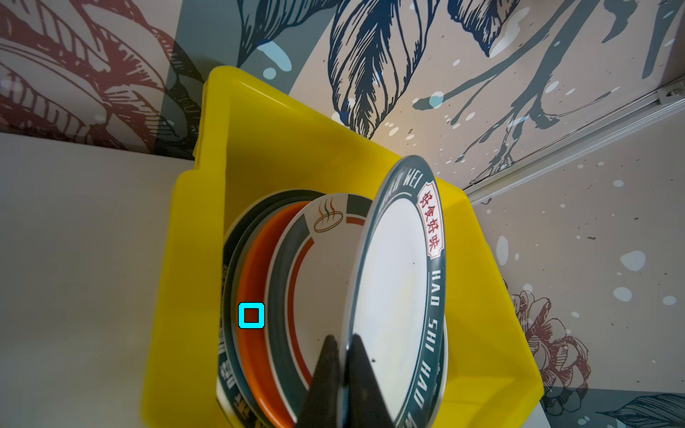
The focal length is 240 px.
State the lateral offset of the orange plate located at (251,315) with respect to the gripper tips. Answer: About 5.4 cm to the left, I think.
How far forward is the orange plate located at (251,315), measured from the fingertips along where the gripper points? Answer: Estimated 4.1 cm.
